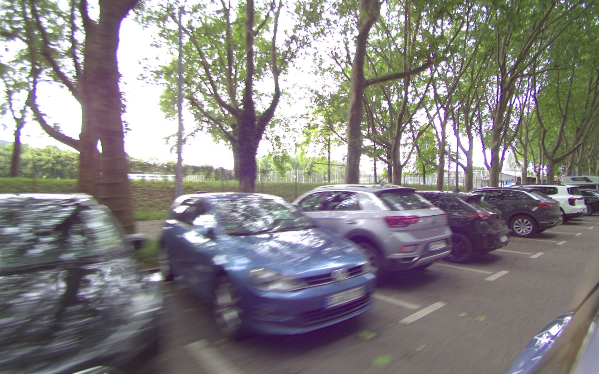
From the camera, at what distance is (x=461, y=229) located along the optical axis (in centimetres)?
631

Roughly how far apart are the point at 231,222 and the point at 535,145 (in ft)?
204

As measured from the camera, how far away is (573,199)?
41.8 ft

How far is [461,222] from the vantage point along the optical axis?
20.5ft

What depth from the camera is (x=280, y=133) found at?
33.6 m

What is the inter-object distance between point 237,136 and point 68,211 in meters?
13.0

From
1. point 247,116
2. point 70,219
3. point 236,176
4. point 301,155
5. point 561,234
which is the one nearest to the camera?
point 70,219

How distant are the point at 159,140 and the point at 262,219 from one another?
3013 centimetres

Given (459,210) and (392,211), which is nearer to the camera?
(392,211)

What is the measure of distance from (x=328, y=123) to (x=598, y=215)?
16738 mm

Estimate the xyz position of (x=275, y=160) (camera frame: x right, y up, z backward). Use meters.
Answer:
(-2.20, 2.56, -35.06)

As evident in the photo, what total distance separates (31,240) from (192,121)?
101ft

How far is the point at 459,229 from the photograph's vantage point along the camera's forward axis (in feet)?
20.8

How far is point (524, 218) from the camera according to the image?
9.58 metres

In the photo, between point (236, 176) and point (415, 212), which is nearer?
point (415, 212)

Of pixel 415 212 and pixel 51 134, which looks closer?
pixel 415 212

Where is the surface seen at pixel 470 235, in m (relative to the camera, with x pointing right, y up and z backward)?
(3.49, -0.99, -6.18)

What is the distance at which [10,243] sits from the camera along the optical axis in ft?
11.9

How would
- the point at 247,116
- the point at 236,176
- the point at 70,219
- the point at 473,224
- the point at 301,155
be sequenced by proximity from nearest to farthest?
the point at 70,219 → the point at 473,224 → the point at 247,116 → the point at 236,176 → the point at 301,155

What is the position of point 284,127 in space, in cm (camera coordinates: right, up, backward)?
(-124, 596, -3412)

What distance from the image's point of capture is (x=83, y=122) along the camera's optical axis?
22.8m

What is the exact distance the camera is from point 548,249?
23.8 feet

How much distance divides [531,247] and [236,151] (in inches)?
501
